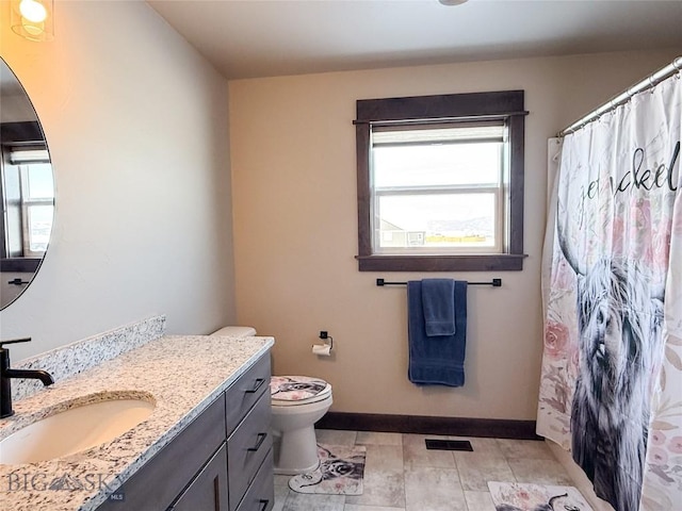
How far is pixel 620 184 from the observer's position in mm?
1683

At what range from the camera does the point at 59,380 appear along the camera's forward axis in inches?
51.2

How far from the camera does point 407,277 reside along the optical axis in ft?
8.58

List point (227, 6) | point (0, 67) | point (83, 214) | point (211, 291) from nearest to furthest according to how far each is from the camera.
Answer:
point (0, 67)
point (83, 214)
point (227, 6)
point (211, 291)

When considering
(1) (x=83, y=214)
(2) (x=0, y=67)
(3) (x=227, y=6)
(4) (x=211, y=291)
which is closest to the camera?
(2) (x=0, y=67)

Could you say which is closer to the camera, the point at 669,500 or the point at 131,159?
the point at 669,500

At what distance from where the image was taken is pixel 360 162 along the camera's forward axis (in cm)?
259

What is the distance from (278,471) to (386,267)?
4.34 feet

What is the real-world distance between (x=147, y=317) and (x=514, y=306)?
2.07m

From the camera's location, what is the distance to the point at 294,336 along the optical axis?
2.74 m

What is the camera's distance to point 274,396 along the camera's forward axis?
212 centimetres

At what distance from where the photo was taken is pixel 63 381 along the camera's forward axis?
130 cm

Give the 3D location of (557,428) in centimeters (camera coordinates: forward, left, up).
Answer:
(225, -120, -96)

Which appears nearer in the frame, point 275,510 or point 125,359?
point 125,359

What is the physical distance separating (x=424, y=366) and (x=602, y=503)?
1.05 meters

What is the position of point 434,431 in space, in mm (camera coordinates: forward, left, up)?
(2619, -599, -1132)

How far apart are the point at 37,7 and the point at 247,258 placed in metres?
1.74

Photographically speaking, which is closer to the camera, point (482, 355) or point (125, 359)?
point (125, 359)

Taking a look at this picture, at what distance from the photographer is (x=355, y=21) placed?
1992mm

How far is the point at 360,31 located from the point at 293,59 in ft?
1.60

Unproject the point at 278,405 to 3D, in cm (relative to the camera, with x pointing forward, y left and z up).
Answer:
(208, 32, -76)

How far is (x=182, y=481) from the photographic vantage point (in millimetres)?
1042

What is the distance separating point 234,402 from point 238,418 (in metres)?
0.07
